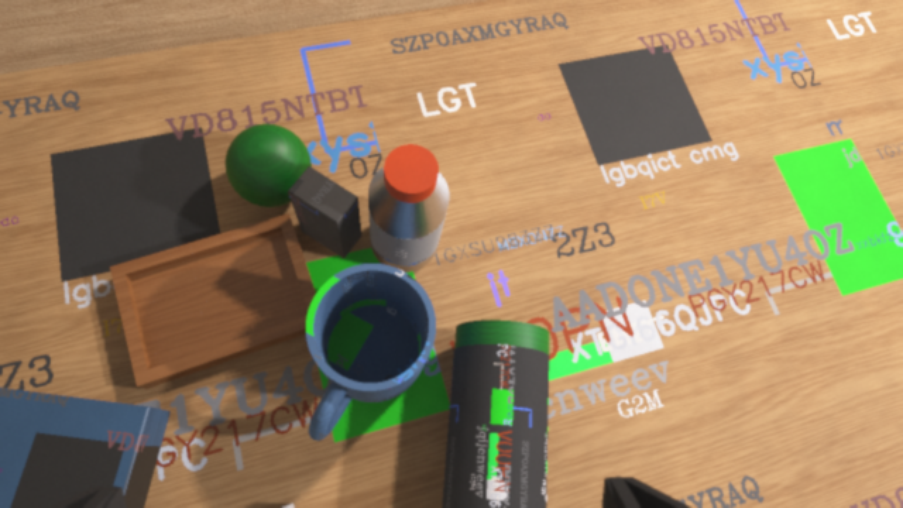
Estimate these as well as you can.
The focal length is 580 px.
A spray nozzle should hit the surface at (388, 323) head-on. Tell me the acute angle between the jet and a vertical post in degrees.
Approx. 0°.
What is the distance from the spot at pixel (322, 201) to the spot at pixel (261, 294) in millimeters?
Approx. 86 mm.
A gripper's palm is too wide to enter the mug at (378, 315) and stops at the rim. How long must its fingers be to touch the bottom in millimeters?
Approx. 75 mm.
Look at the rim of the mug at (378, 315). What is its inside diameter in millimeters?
Approx. 63 mm.
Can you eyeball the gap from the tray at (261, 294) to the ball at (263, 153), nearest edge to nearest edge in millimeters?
Approx. 6 mm.
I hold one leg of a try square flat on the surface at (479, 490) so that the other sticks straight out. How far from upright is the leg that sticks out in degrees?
Approx. 27°.
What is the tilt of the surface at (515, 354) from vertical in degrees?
Approx. 84°.
